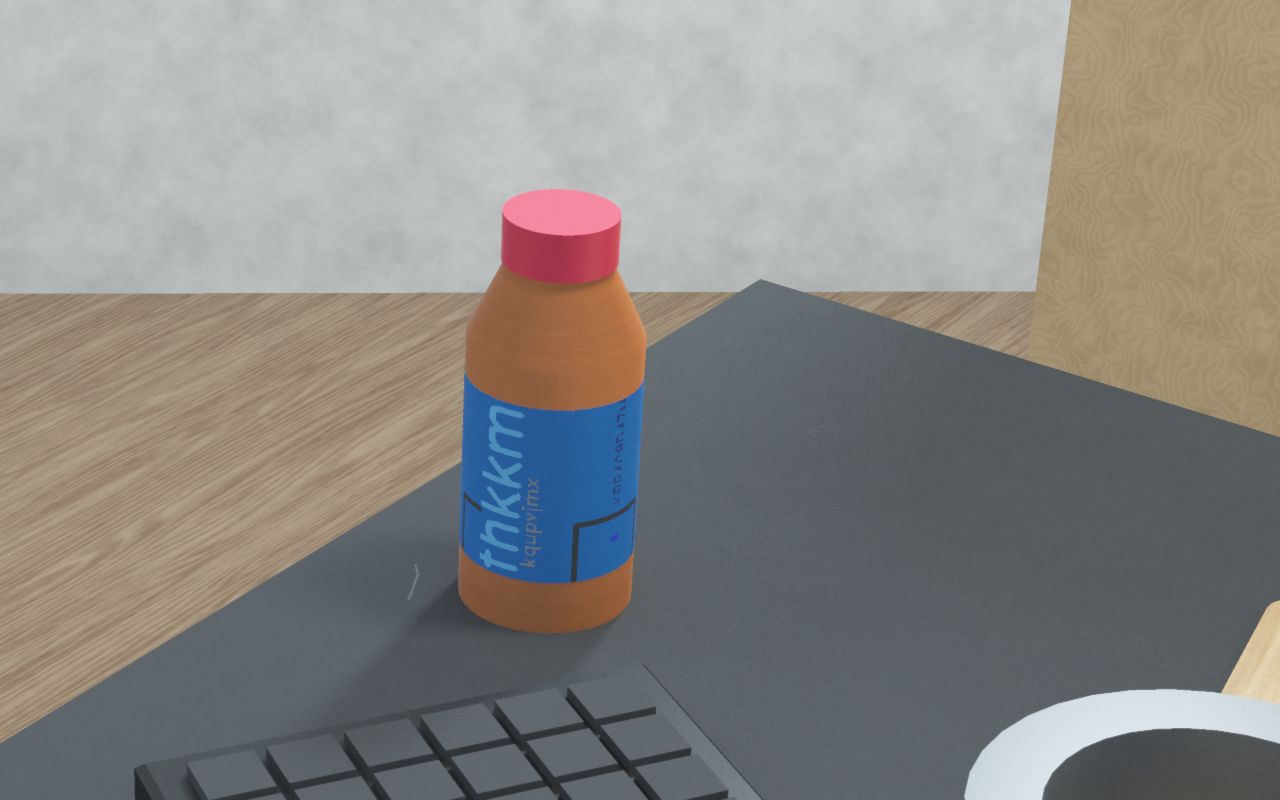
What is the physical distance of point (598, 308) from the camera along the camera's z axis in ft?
2.46

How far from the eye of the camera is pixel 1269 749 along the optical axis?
2.155 feet

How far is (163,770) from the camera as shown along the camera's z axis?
0.68 metres

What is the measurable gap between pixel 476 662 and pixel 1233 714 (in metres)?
0.20

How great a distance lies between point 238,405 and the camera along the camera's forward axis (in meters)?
2.87

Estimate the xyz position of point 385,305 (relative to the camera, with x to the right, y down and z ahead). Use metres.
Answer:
(-0.262, -0.097, 3.089)

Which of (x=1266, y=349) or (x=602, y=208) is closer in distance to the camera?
(x=602, y=208)

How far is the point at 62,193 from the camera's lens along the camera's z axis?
3025 mm

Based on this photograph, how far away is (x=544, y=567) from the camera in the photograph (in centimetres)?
77.1

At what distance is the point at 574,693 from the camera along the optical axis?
71.7cm

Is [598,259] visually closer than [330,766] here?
No

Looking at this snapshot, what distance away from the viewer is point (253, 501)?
8.840ft

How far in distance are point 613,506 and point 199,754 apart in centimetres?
13.6

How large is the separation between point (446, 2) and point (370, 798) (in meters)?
2.37

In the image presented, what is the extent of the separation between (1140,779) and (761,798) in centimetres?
8.7

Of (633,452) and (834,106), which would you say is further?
(834,106)

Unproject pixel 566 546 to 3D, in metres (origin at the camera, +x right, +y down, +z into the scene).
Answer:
(-0.019, 0.038, 0.768)

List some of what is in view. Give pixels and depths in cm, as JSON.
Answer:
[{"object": "bottle", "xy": [552, 422], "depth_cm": 75.2}]
